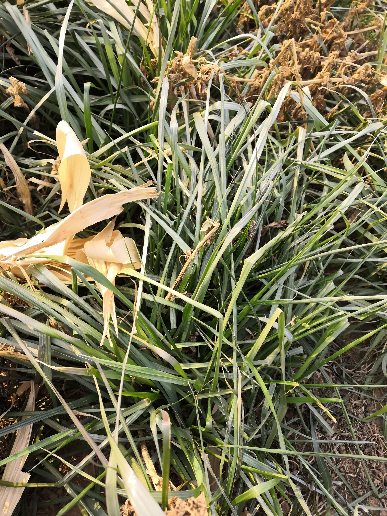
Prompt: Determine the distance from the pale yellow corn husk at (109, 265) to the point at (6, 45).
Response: 0.329 m

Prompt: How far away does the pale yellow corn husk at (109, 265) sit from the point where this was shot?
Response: 0.424 m

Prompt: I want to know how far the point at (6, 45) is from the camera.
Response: 0.513 m

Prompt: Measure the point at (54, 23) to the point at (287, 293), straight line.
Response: 0.463 m

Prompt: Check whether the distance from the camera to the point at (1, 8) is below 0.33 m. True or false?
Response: False

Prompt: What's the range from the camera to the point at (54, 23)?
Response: 0.535 m

